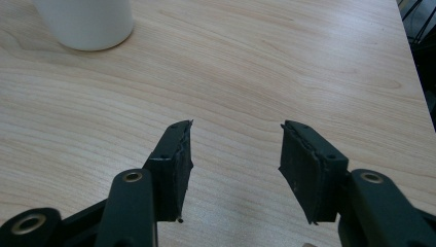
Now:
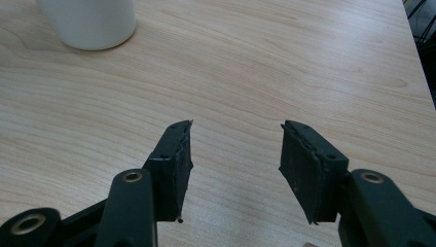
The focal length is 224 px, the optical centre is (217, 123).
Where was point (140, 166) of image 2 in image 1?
[139, 166]
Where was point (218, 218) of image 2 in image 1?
[215, 219]
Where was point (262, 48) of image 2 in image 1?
[259, 50]
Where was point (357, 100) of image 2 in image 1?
[352, 101]
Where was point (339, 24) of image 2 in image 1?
[335, 25]
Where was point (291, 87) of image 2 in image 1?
[288, 89]
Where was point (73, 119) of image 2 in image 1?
[70, 120]
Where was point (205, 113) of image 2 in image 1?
[202, 114]
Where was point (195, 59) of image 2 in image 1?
[193, 60]
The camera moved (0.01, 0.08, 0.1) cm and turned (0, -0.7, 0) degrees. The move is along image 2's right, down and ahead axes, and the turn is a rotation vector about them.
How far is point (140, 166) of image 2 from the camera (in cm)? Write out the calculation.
Same point in image 1: (139, 166)
Lens distortion: small
Without the rotation = (139, 166) rotated by (0, 0.7, 0) degrees = (142, 166)
Disparity in x = 142 - 140 = 2 px, too small to triangulate
Depth by eye: about 13.9 cm
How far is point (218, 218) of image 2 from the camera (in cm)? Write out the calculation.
Same point in image 1: (215, 219)
Lens distortion: small
Without the rotation = (215, 219) rotated by (0, 0.7, 0) degrees = (218, 219)
Disparity in y = 219 - 218 = 1 px, too small to triangulate
Depth by eye: about 12.6 cm
